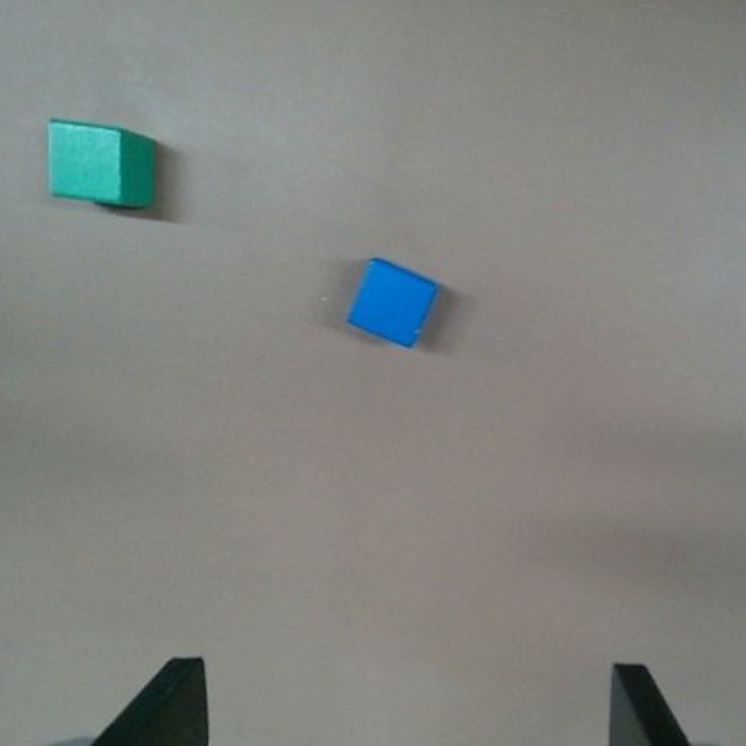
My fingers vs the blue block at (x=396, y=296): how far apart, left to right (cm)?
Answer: 3.3 centimetres to the left
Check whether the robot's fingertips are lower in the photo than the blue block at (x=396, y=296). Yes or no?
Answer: yes
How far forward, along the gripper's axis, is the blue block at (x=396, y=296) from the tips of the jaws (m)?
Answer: approx. 0.343 metres
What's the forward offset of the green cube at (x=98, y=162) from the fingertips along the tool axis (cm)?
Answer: approx. 32.6 centimetres
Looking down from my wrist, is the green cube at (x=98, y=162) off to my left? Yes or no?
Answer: yes
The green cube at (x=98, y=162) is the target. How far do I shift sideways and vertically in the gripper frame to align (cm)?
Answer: 23.2 centimetres to the left and 20.3 centimetres up
